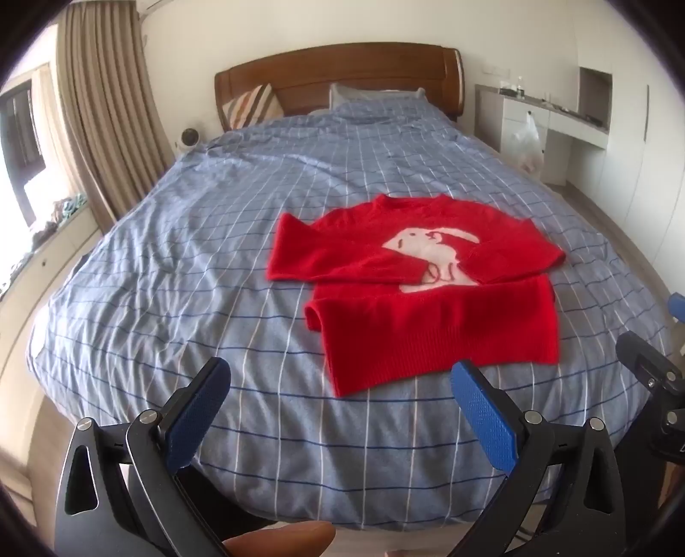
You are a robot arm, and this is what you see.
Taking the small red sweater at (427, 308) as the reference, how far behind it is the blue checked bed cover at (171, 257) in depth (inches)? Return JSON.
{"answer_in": 7.8}

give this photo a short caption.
a red sweater waiting on a neatly covered bed.

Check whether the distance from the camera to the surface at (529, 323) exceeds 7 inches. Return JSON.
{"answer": true}

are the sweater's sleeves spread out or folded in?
the sleeves are folded in across the front.

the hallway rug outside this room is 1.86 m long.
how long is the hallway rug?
the hallway rug is 1.86 m long.

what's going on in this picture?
a red sweater with a white design is lying on a bed with a blue checked cover, with gripper fingers showing at the bottom of the view.

